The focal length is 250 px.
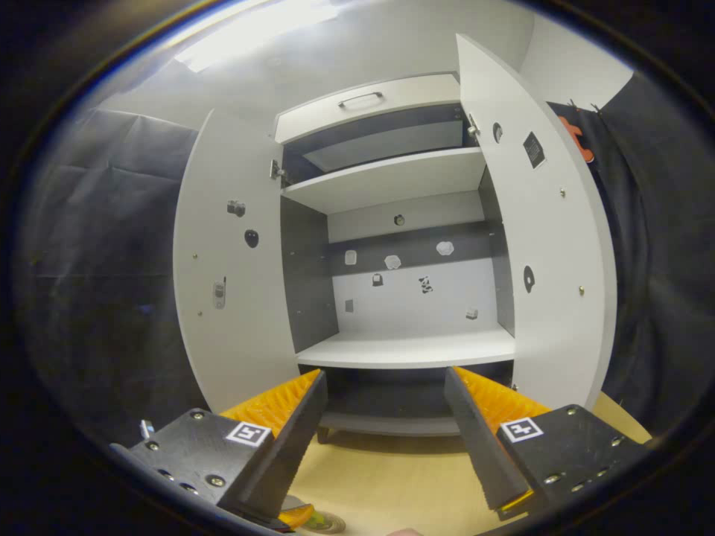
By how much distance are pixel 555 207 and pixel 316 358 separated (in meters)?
0.535

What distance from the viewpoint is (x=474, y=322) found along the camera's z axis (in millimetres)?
620

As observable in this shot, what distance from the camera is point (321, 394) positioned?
0.426 ft

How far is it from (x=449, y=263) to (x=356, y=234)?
0.981ft

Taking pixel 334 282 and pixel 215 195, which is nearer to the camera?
pixel 215 195

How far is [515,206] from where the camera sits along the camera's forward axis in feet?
0.907

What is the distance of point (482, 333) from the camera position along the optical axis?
1.778ft

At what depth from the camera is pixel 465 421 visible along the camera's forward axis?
3.45 inches

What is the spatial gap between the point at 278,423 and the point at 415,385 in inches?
25.31

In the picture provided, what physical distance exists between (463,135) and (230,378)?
32.44 inches

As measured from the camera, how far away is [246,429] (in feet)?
0.216

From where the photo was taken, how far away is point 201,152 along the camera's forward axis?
291 mm

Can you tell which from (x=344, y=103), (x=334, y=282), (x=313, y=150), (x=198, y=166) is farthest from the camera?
(x=334, y=282)

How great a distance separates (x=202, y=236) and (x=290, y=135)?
0.385 m

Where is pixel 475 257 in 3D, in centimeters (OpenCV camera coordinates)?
(33.4, -3.7, 61.9)

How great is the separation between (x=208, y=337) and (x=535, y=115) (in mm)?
503

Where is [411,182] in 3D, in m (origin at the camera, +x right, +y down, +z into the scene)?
(0.127, -0.240, 0.538)

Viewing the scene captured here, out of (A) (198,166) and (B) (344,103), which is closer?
(A) (198,166)

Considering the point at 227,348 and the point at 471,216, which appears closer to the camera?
the point at 227,348

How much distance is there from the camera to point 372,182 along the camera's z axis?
525mm

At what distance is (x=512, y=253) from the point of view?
330mm

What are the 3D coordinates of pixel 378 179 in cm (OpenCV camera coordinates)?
(4.5, -23.0, 51.4)

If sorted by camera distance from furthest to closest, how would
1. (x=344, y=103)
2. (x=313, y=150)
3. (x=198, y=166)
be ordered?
(x=313, y=150) → (x=344, y=103) → (x=198, y=166)
